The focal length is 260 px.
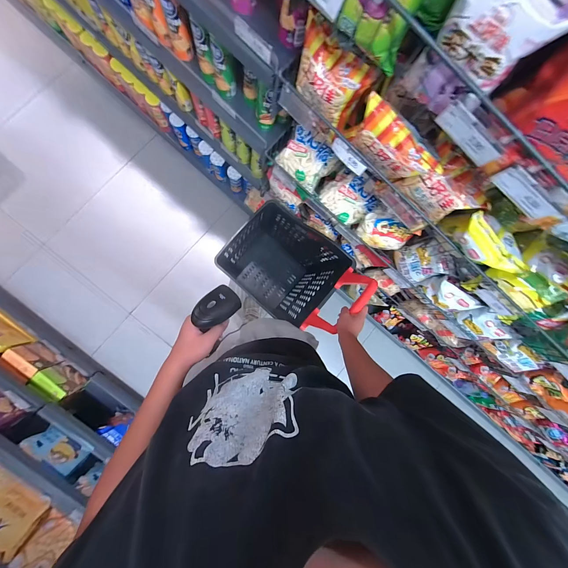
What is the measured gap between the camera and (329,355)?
49.97 inches

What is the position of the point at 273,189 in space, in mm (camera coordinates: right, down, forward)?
(-45, -392, 1058)

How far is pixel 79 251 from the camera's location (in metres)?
1.406

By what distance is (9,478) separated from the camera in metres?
0.743

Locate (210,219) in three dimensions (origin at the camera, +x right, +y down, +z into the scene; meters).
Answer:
(-0.446, -0.390, 1.546)

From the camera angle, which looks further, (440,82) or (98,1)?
(98,1)

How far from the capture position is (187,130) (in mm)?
1212

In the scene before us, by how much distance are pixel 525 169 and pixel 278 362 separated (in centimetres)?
48.0

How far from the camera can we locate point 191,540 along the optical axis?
0.188m

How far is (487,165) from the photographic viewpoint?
1.296ft

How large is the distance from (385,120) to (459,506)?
1.800 feet

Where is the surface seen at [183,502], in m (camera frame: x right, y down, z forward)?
(-0.084, 0.184, 0.214)

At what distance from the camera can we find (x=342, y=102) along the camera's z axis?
0.522m

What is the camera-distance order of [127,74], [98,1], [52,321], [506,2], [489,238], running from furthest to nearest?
[52,321] → [127,74] → [98,1] → [489,238] → [506,2]

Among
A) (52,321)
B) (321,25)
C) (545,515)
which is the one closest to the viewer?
(545,515)

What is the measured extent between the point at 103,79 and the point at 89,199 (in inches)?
24.22

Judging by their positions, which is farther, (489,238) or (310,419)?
(489,238)

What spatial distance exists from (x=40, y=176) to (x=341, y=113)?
170.3 cm

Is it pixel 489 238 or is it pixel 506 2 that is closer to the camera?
pixel 506 2

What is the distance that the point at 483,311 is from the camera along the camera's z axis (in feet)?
2.710

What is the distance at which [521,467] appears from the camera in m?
0.244

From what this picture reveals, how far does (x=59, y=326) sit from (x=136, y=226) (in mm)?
657

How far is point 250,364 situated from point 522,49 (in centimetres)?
54.0
